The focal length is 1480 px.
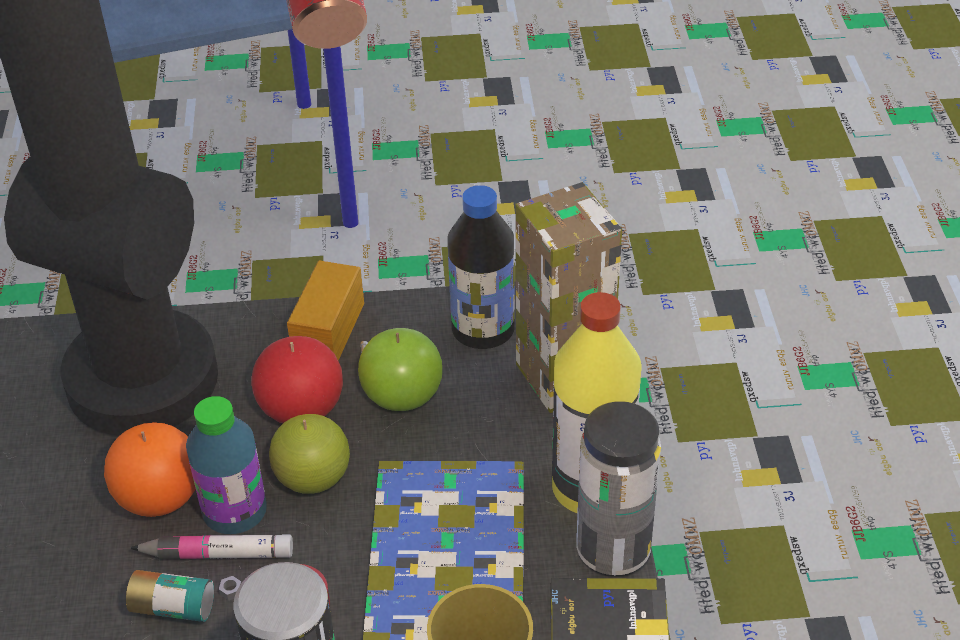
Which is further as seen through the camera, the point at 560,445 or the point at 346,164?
the point at 346,164

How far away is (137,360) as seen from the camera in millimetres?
1286

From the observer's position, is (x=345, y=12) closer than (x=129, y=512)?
No

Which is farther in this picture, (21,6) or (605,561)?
(605,561)

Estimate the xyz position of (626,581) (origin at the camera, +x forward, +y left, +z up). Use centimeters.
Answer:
(115.6, -11.4, -20.4)

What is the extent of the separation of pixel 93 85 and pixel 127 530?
1.235 feet

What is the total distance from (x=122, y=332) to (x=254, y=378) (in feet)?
0.389

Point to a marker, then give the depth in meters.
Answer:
(218, 547), 1.203 meters

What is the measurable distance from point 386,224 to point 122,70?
0.750 metres

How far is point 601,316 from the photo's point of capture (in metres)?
1.108

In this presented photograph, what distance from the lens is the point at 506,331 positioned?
137.9 centimetres

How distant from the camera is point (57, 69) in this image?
1.072 meters

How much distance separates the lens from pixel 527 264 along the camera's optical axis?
1.251 meters

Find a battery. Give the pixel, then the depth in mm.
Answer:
(170,595), 1153 mm

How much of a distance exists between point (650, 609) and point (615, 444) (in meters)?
0.139

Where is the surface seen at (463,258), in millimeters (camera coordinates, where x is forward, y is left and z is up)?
(1309, 15, 54)

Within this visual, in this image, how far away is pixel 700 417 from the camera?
7.587 feet

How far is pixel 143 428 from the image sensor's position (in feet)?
4.019

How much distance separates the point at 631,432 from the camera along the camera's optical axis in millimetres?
1105
